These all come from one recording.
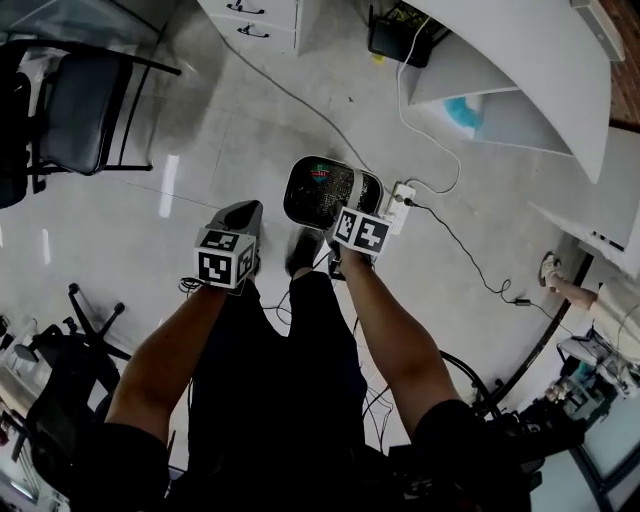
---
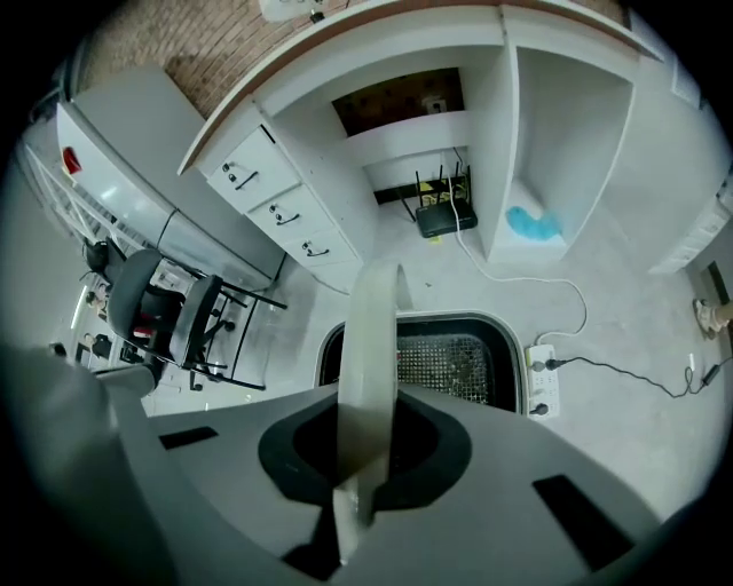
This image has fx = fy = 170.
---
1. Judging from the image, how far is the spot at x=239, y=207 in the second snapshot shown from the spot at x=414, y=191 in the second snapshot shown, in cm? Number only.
85
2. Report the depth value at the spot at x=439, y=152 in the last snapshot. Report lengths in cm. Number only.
64
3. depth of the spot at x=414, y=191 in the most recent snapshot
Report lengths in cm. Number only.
87
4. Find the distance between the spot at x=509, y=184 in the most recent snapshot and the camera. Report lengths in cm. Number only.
31
